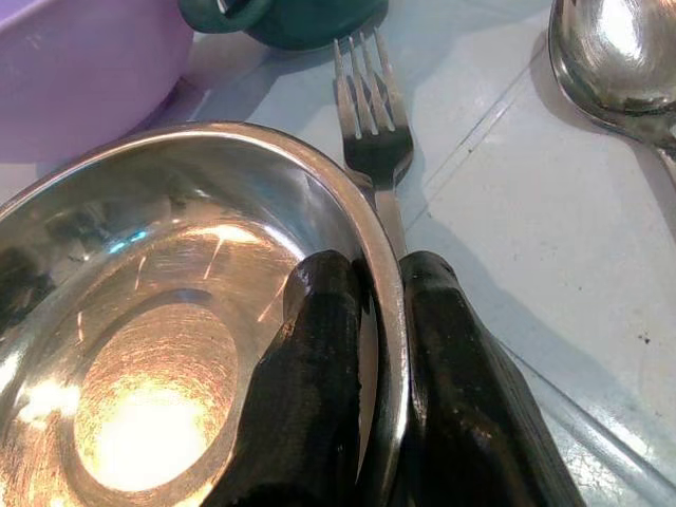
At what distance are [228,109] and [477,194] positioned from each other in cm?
11.2

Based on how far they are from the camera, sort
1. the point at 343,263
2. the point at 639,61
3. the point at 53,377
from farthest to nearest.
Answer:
the point at 53,377, the point at 639,61, the point at 343,263

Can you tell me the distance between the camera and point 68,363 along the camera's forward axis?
132mm

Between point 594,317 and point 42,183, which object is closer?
point 594,317

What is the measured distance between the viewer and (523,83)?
143 millimetres

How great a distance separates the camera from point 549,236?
0.380 feet

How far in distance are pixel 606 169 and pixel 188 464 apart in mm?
136

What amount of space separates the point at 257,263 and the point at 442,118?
79 millimetres

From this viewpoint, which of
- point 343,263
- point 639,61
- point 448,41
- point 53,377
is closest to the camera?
point 343,263

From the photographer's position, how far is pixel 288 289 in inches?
3.38

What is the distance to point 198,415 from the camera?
0.365ft

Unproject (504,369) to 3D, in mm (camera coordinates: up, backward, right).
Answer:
(-17, -62, 24)

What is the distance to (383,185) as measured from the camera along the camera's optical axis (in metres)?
0.13

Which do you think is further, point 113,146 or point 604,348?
point 113,146

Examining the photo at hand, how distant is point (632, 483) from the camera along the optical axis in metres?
0.09

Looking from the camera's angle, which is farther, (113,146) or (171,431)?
(113,146)

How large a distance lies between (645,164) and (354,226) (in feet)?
0.28

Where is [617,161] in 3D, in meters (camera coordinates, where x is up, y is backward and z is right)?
(0.025, -0.120, 0.079)

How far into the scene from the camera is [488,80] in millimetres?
148

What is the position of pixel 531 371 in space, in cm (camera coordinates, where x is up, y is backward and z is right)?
(-2.9, -10.1, 4.6)

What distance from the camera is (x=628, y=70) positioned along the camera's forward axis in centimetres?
11.1

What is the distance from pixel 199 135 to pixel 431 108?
79 mm

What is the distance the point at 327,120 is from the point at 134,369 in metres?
0.11
